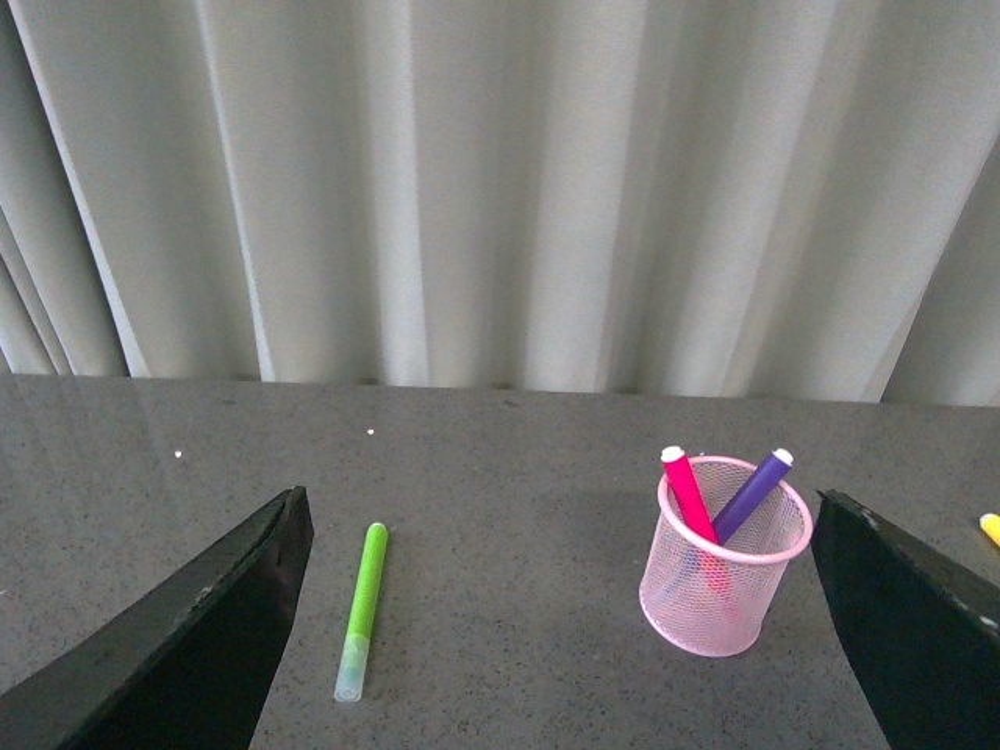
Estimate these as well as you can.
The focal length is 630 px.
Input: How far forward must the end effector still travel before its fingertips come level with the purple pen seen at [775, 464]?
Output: 201 mm.
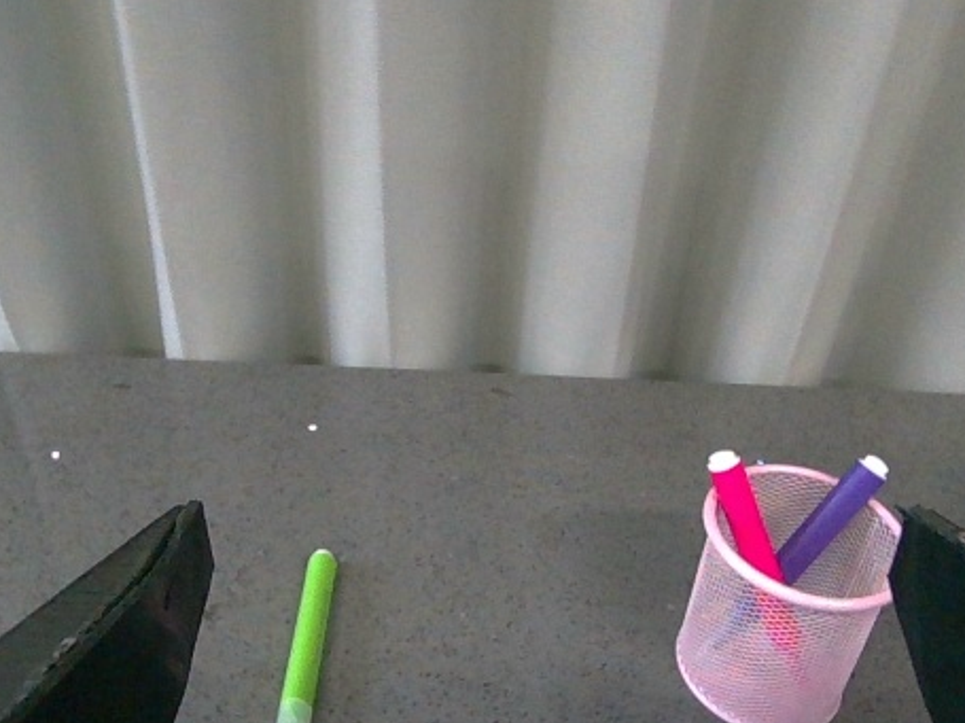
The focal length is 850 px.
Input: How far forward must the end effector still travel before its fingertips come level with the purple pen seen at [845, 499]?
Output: 203 mm.
